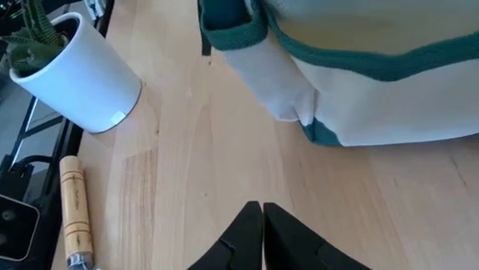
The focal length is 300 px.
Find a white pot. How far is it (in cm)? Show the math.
Location: (86, 84)
Edge pixels: (55, 109), (109, 44)
Size in pixels = sqrt((109 - 55)**2 + (109 - 44)**2) = 85 px
Real size ~ 7.0 cm
Distance from the camera = focal length * real size / size in pixels = 300 * 7.0 / 85 = 24.7 cm
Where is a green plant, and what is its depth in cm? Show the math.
Location: (37, 42)
Edge pixels: (7, 50), (49, 22)
Size in pixels = sqrt((49 - 7)**2 + (50 - 22)**2) = 50 px
Real size ~ 3.7 cm
Distance from the camera = focal length * real size / size in pixels = 300 * 3.7 / 50 = 22.2 cm
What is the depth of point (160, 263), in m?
0.185
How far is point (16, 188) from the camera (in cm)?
23.3
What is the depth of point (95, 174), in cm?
25.1
